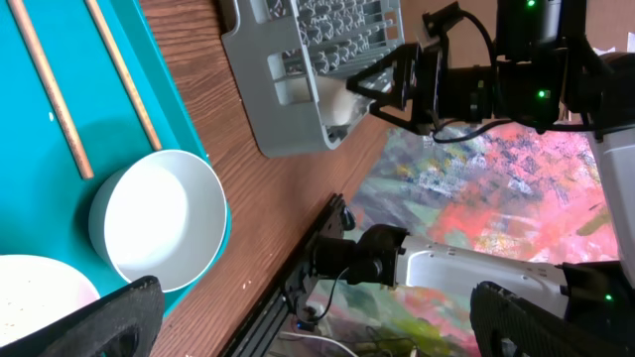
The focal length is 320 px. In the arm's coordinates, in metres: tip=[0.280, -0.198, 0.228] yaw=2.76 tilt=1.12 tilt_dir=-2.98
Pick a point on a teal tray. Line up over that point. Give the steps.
Teal tray: pixel (47, 194)
Spot straight below the gripper: (4, 233)
Offset right in the image ≈ 0.022 m
Offset up in the image ≈ 0.025 m
Image right, in the arm's axes = (cos(yaw), sin(yaw)) = (cos(2.76), sin(2.76)) = (-0.928, 0.372)
Image up, in the arm's axes = (-sin(yaw), cos(yaw)) = (-0.372, -0.928)
Move = offset right × image right + offset up × image up = 0.022 × (-0.928, 0.372) + 0.025 × (-0.372, -0.928) = (-0.030, -0.015) m
New position = tip + move = (0.280, -0.198) + (-0.030, -0.015) = (0.250, -0.213) m
Distance to move = √((-0.030)² + (-0.015)²) = 0.034 m
Lined up to begin with (within 0.02 m)? 0.034 ≥ 0.02, so no
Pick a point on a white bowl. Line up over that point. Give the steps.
White bowl: pixel (157, 218)
Spot straight below the gripper: (4, 233)
Offset right in the image ≈ 0.107 m
Offset up in the image ≈ 0.002 m
Image right, in the arm's axes = (cos(yaw), sin(yaw)) = (cos(2.76), sin(2.76)) = (-0.928, 0.372)
Image up, in the arm's axes = (-sin(yaw), cos(yaw)) = (-0.372, -0.928)
Move = offset right × image right + offset up × image up = 0.107 × (-0.928, 0.372) + 0.002 × (-0.372, -0.928) = (-0.100, 0.038) m
New position = tip + move = (0.280, -0.198) + (-0.100, 0.038) = (0.180, -0.160) m
Distance to move = √((-0.100)² + 0.038²) = 0.107 m
Lined up to begin with (within 0.02 m)? 0.107 ≥ 0.02, so no
